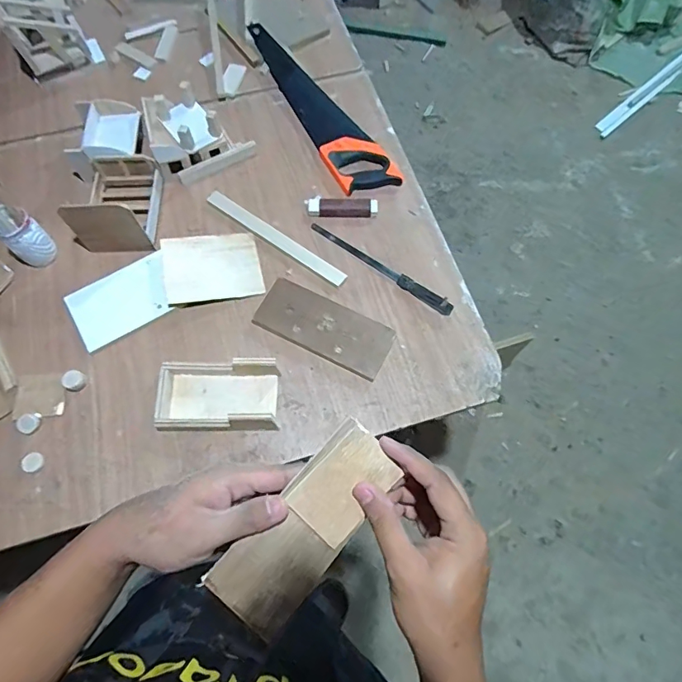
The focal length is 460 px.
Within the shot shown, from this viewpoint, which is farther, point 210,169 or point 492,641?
point 492,641

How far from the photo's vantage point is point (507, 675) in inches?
47.46

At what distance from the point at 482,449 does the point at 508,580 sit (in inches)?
14.22

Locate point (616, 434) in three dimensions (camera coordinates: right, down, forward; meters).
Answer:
(0.872, 0.297, 1.459)

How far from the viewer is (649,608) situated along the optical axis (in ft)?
4.087

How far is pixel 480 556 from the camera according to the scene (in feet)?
0.973

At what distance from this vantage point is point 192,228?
870mm

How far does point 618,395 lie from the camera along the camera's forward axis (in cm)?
152.0

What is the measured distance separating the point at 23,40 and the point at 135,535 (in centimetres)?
107.4

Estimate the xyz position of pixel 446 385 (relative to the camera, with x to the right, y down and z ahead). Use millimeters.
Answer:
(173, 72, 755)

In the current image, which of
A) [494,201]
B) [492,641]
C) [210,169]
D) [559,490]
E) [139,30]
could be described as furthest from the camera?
[494,201]

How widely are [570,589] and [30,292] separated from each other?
1.483 meters

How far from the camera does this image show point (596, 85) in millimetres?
2002

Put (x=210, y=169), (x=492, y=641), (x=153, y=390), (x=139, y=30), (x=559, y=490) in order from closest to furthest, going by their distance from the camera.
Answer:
(x=153, y=390)
(x=210, y=169)
(x=139, y=30)
(x=492, y=641)
(x=559, y=490)

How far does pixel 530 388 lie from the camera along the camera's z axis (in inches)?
59.69

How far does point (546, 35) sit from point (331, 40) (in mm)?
1523

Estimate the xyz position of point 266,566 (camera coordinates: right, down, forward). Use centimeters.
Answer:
(-5.3, 15.9, 32.5)

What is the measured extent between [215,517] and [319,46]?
111.2 centimetres

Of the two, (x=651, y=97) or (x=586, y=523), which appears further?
(x=651, y=97)

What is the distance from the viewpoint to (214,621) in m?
0.419

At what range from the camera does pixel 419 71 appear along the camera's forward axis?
6.777 ft

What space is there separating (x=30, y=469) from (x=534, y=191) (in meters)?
1.835

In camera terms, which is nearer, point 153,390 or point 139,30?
point 153,390
